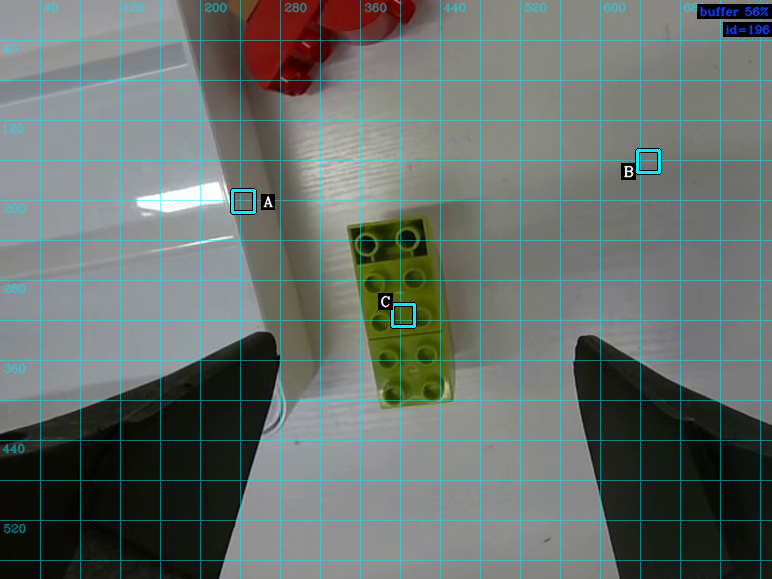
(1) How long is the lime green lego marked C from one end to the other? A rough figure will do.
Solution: 8 centimeters.
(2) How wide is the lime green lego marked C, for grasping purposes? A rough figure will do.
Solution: 3 centimeters.
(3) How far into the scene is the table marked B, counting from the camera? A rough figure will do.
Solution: 23 centimeters.
